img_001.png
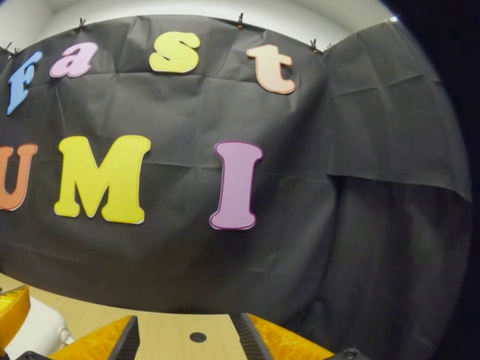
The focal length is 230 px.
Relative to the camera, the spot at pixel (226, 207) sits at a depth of 28.8 in.
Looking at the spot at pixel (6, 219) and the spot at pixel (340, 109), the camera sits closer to the spot at pixel (6, 219).
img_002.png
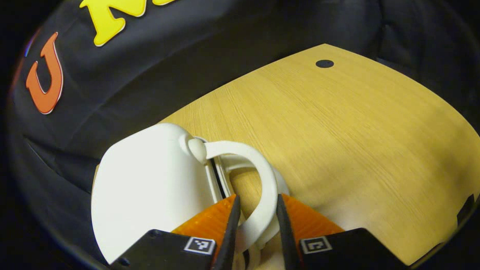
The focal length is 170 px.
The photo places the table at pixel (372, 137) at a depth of 8.3 in.
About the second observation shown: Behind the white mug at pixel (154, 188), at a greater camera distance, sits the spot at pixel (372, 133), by 2.5 in.
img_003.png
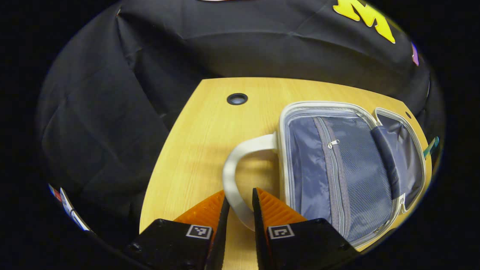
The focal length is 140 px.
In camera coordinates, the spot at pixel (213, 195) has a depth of 5.0 in.
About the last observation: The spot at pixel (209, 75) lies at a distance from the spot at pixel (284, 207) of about 17.5 in.
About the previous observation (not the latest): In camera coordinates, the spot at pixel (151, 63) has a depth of 15.2 in.
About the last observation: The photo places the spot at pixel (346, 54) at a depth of 10.1 in.
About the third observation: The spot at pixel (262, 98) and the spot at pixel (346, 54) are 13.3 in apart.
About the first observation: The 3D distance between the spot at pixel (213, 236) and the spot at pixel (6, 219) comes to 29.3 in.
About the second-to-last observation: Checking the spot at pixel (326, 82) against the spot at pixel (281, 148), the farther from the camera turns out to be the spot at pixel (326, 82).
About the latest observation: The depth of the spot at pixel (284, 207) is 3.8 in.
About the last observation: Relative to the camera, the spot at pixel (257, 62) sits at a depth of 13.9 in.
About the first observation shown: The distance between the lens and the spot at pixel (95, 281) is 22.6 in.
